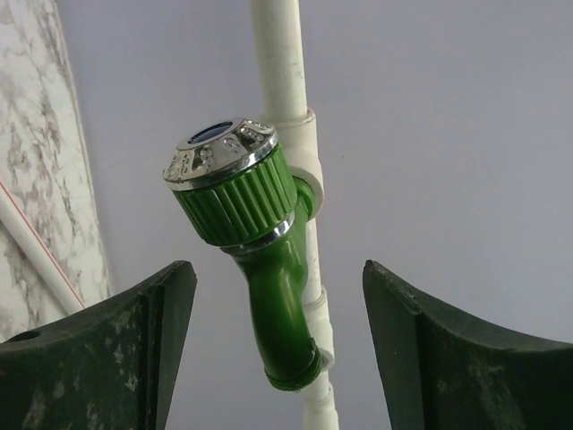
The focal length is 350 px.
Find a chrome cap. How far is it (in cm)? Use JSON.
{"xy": [229, 147], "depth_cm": 10.0}
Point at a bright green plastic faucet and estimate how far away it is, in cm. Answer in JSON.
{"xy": [227, 175], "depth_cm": 9.8}
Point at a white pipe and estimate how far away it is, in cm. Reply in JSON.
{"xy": [21, 228], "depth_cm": 45.3}
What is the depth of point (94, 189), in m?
0.69
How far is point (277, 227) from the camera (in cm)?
11.4
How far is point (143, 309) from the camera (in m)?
0.09
